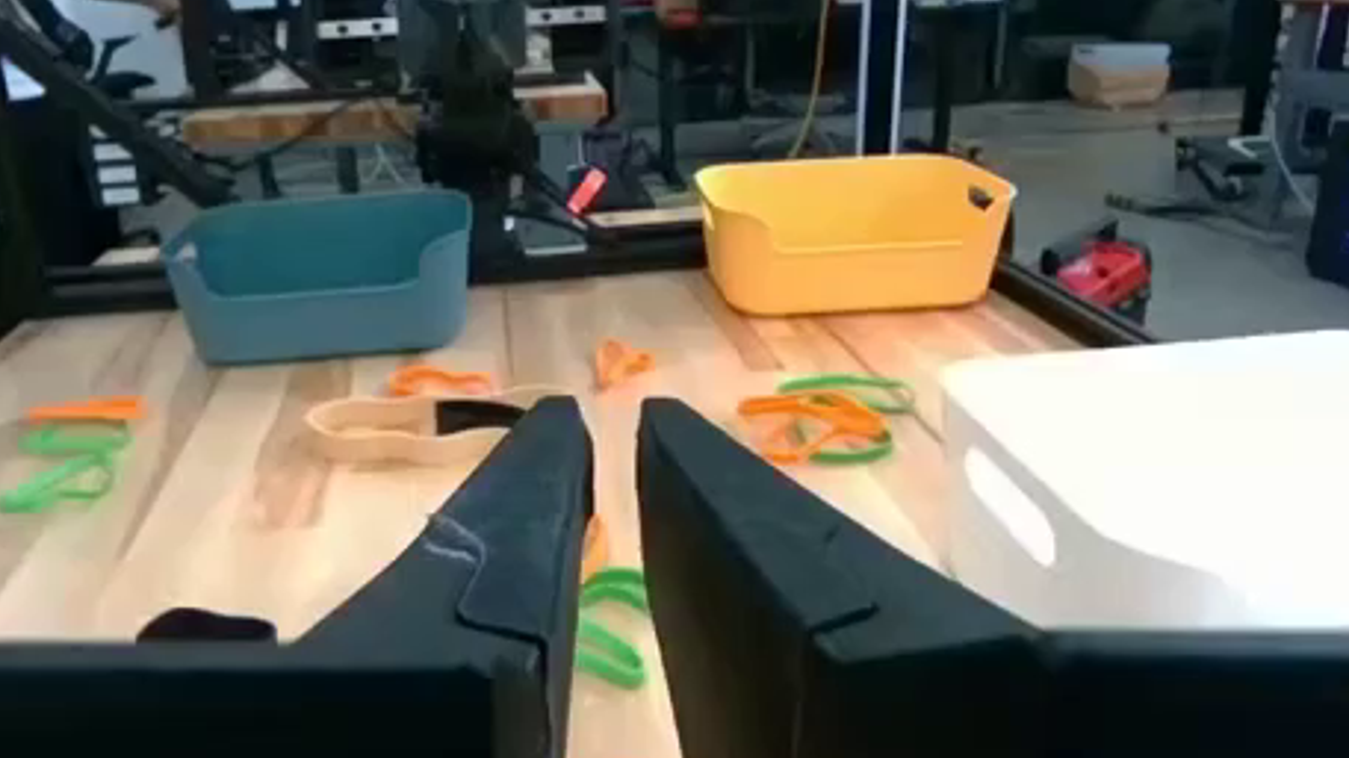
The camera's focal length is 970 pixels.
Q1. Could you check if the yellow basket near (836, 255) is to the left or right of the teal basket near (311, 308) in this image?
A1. right

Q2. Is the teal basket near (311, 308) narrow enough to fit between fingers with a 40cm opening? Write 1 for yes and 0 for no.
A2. 1

